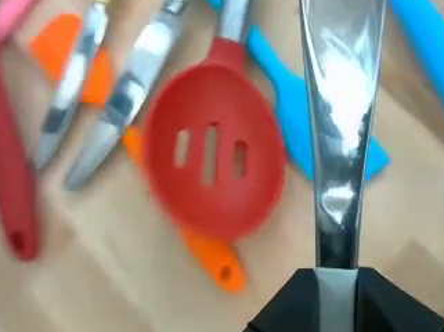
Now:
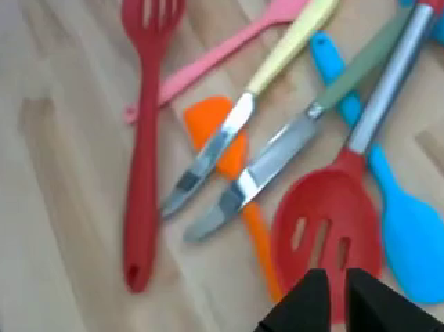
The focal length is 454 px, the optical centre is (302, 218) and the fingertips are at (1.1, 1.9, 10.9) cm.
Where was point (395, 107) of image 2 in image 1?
out of view
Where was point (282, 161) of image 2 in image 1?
[154, 70]
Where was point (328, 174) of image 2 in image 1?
[202, 73]
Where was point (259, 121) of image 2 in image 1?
[118, 31]
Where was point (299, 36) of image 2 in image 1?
out of view
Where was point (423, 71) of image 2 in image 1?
out of view
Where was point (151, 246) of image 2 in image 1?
[31, 206]
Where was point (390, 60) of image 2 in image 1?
out of view
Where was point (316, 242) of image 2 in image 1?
[206, 154]
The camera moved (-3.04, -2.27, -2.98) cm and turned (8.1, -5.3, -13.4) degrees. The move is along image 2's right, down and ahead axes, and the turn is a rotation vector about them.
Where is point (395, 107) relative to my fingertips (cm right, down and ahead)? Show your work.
In image 1: out of view, so can't triangulate
Estimated depth ≈ 30.6 cm
Right of the camera = (x − centre x) × depth ÷ focal length = (395 − 302) × 30.6 ÷ 454 = 6.3 cm
Down from the camera = (y − centre y) × depth ÷ focal length = (107 − 218) × 30.6 ÷ 454 = -7.5 cm
From the fingertips = (right, down, depth) − fingertips = (6.3, -7.5, 30.6) − (1.1, 1.9, 10.9) = (5.2, -9.4, 19.7) cm
Between the fingers? no
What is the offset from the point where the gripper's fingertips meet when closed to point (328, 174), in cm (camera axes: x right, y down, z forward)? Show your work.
In image 1: (202, 73)
Lens distortion: small
Corrected for the turn = (202, 73) rotated by (-8.1, 5.3, 13.4) degrees = (275, 129)
Disparity in x = 275 − 328 = -53 px
Pixels from centre = 275 − 302 = -27 px
Depth = (focal length × move right − pixels from centre × move ahead) ÷ disparity = (454 × (-3.04) − (-27) × (-2.98)) ÷ (-53) = (-1380.16 − 80.46) ÷ (-53) = -1460.62 ÷ (-53) = 27.6 cm
Right of the camera = (x − centre x) × depth ÷ focal length = (328 − 302) × 27.6 ÷ 454 = 1.6 cm
Down from the camera = (y − centre y) × depth ÷ focal length = (174 − 218) × 27.6 ÷ 454 = -2.7 cm
From the fingertips = (right, down, depth) − fingertips = (1.6, -2.7, 27.6) − (1.1, 1.9, 10.9) = (0.5, -4.6, 16.7) cm
Between the fingers? no
